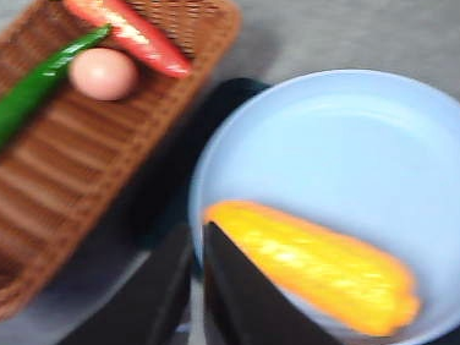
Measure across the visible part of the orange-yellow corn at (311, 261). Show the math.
Physical size ≈ 13.7 cm
Opposite edges: (208, 210), (416, 314)
Size in pixels = √((416 - 208)² + (314 - 210)²) = 233 px
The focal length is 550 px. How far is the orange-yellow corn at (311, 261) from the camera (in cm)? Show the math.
Depth = focal length × physical size / size in pixels = 550 × 13.7 / 233 = 32.3 cm
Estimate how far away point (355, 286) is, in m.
0.308
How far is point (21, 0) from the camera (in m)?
0.625
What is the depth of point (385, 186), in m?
0.383
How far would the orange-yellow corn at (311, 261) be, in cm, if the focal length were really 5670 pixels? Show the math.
Depth = focal length × physical size / size in pixels = 5670 × 13.7 / 233 = 333.4 cm
